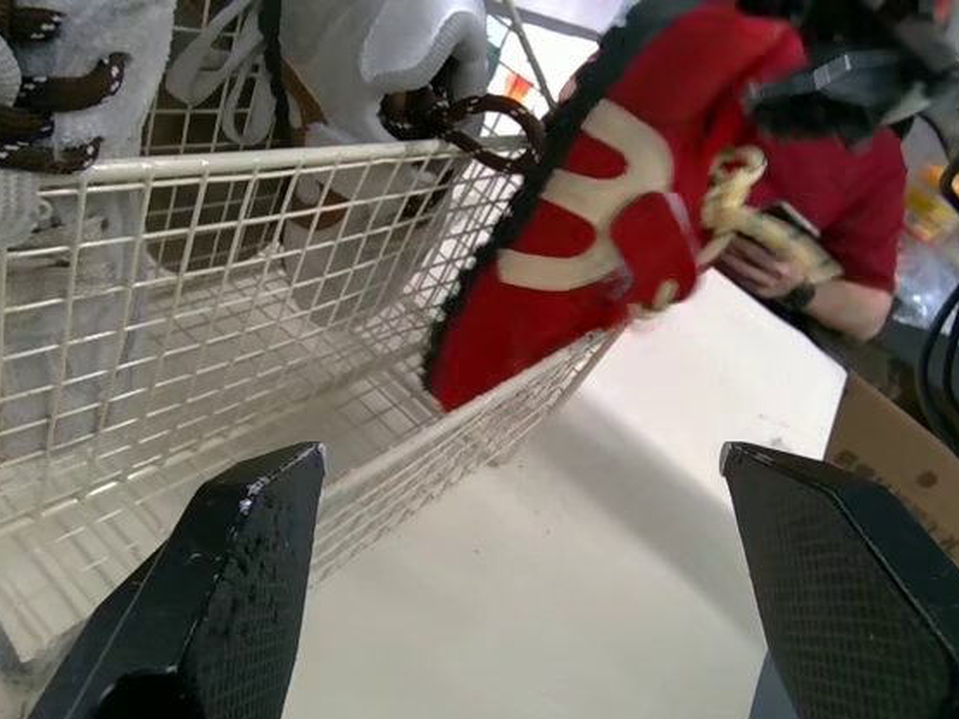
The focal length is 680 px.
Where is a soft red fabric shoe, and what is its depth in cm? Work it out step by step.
Pixel: (599, 237)
Edges: (537, 170), (699, 264)
Apparent span = sqrt((699 - 537)**2 + (264 - 170)**2) = 187 px
Real span ~ 6.0 cm
Distance from the camera = focal length * real span / apparent span = 680 * 6.0 / 187 = 21.8 cm
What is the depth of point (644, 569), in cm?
33.1
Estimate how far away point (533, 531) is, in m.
0.31
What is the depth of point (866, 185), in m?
1.06
